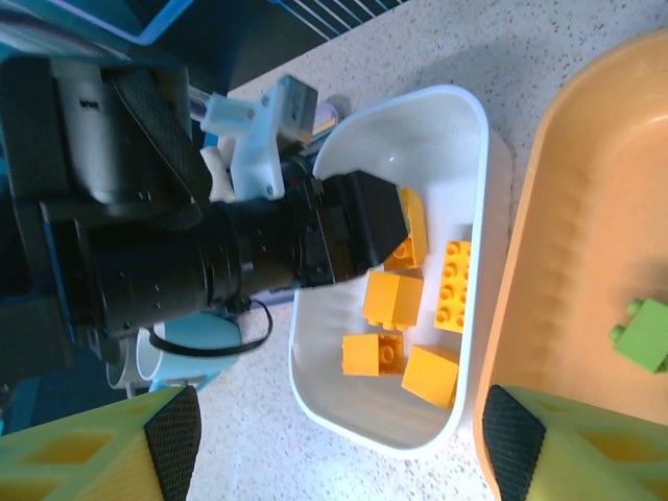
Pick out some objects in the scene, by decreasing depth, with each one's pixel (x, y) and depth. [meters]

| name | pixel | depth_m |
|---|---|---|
| light blue cup | [198, 330] | 0.478 |
| white plastic bin | [437, 142] | 0.335 |
| orange toy block | [365, 354] | 0.322 |
| orange toy block | [391, 302] | 0.312 |
| orange toy block | [451, 305] | 0.287 |
| orange toy block | [431, 373] | 0.276 |
| orange plastic bin | [590, 237] | 0.246 |
| green toy block | [644, 341] | 0.194 |

